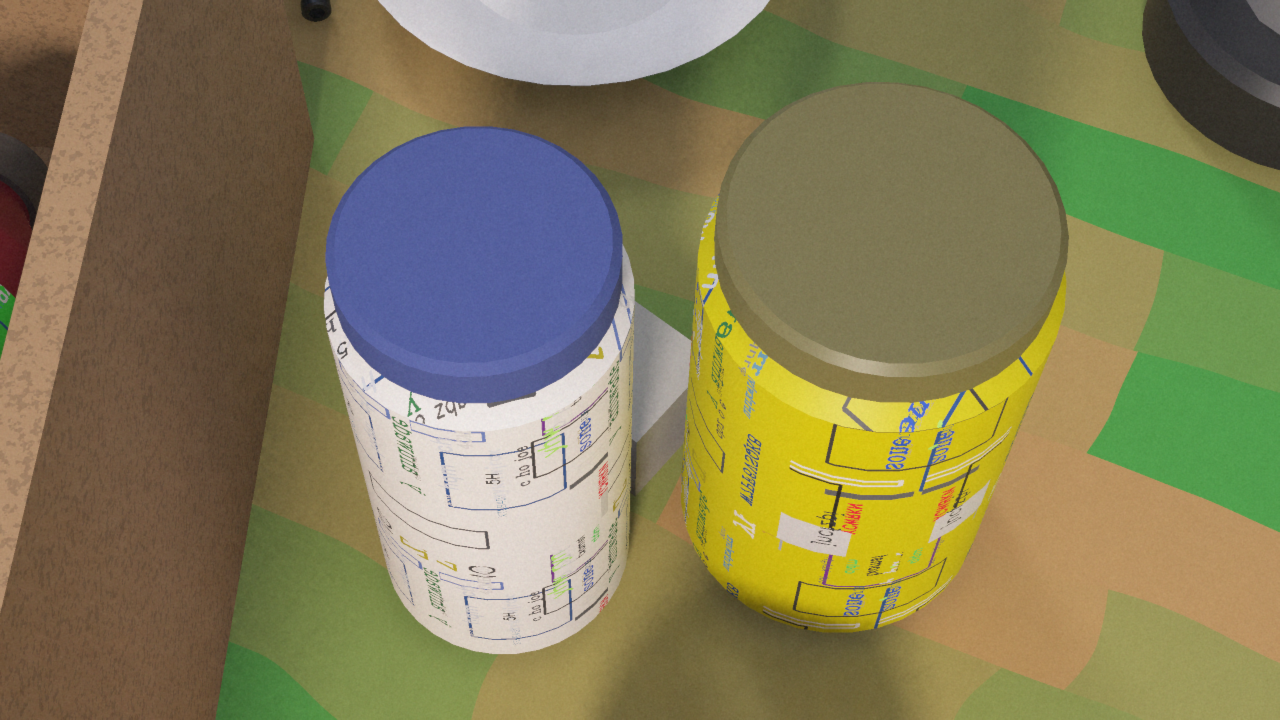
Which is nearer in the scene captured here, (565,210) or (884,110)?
(565,210)

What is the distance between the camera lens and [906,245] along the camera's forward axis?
0.402m

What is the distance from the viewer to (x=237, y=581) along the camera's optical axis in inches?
20.18

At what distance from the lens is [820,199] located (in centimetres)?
40.7

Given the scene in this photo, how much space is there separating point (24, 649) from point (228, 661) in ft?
0.536

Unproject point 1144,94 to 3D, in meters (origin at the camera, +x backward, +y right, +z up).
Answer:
(-0.597, 0.156, 0.082)

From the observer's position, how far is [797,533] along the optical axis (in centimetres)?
45.5

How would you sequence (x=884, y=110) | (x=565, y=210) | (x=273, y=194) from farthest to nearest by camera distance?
(x=273, y=194)
(x=884, y=110)
(x=565, y=210)

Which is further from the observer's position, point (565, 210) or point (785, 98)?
point (785, 98)

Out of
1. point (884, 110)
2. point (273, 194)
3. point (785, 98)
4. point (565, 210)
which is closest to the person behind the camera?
point (565, 210)

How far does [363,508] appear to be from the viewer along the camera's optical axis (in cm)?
52.5

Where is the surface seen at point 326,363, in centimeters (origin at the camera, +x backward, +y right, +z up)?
(-54.7, -8.9, -0.1)

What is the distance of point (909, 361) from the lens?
38.9cm

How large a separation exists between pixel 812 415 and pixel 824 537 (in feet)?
0.187

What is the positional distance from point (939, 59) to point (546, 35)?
4.82 inches

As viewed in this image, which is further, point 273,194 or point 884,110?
point 273,194

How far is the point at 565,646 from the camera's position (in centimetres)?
50.7

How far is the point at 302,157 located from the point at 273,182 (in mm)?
40

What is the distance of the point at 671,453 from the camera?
0.532 metres

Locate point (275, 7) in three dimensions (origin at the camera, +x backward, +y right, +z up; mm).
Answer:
(-519, -98, 95)

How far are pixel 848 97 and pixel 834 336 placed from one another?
0.198 ft

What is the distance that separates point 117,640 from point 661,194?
23.5cm

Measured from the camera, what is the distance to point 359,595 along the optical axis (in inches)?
20.19
